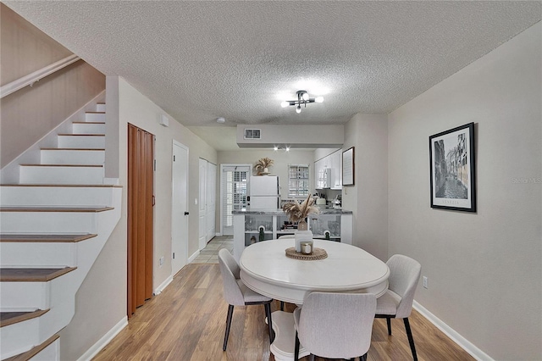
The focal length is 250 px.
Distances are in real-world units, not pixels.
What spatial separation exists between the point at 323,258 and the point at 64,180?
98.6 inches

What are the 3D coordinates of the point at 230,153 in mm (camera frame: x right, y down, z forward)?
(-1140, -756, 7055)

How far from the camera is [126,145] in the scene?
253cm

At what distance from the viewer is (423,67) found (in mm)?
2186

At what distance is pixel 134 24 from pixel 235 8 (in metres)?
0.68

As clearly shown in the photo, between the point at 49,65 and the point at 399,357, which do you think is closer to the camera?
the point at 399,357

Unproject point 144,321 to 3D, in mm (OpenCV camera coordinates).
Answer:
(-1318, 1468, 2592)

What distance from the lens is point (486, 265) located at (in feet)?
6.47

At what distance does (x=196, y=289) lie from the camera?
340cm

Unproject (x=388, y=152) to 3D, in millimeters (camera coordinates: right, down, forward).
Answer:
(1676, -393, 3557)

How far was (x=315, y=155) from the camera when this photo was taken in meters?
6.79

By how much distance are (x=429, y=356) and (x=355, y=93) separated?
8.40ft

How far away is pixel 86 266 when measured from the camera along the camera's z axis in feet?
6.18

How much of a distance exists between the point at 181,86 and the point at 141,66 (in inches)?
18.2

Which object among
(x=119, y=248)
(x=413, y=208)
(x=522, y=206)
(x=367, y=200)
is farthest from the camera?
(x=367, y=200)

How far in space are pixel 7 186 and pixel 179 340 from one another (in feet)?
6.41

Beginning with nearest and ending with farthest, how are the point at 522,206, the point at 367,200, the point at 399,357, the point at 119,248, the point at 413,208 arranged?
the point at 522,206
the point at 399,357
the point at 119,248
the point at 413,208
the point at 367,200

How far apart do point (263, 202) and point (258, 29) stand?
341 centimetres

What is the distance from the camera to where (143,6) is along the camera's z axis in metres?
1.44

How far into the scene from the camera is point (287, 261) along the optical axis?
2090 millimetres

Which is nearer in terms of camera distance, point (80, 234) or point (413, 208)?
point (80, 234)

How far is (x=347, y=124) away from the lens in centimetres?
402

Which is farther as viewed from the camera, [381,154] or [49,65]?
[381,154]
